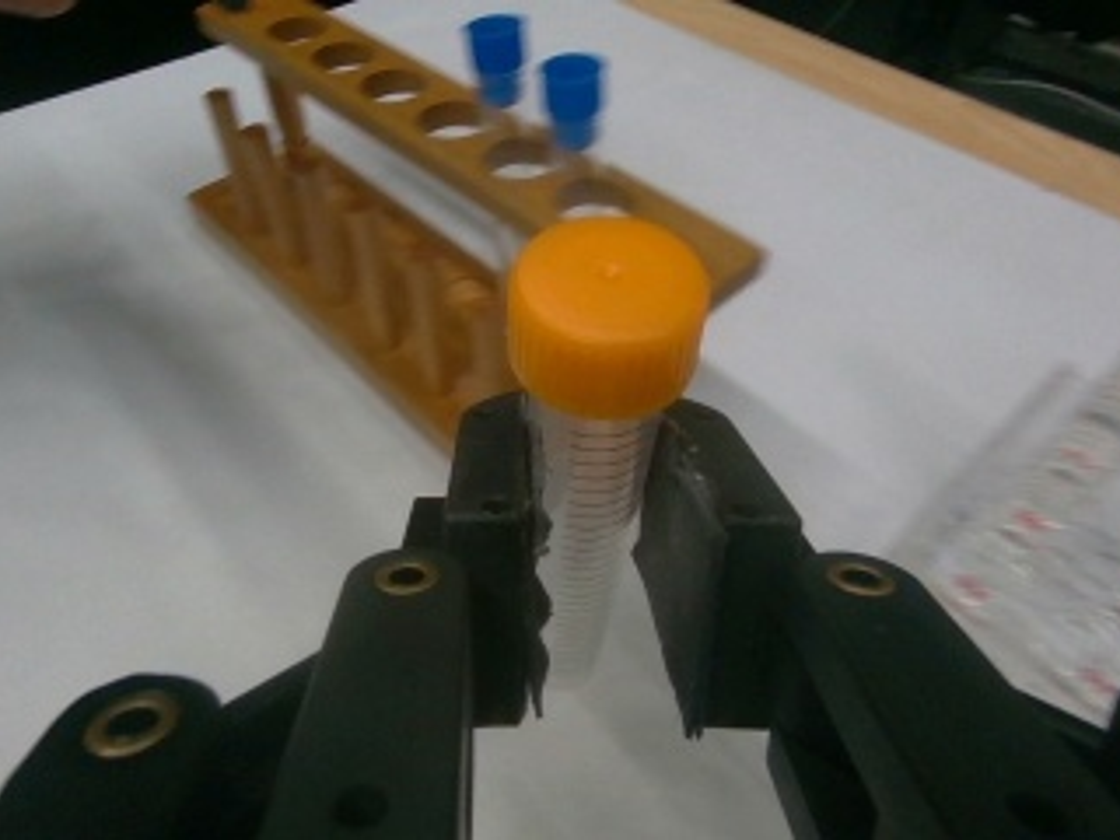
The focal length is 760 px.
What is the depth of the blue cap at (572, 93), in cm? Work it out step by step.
True span: about 2.2 cm
Endpoints: (572, 54), (572, 148)
Span in pixels = 148 - 54 = 94 px
Depth = focal length * true span / span in pixels = 760 * 2.2 / 94 = 17.8 cm
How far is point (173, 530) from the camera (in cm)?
24.2
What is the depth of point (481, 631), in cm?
7.6
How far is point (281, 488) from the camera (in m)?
0.25
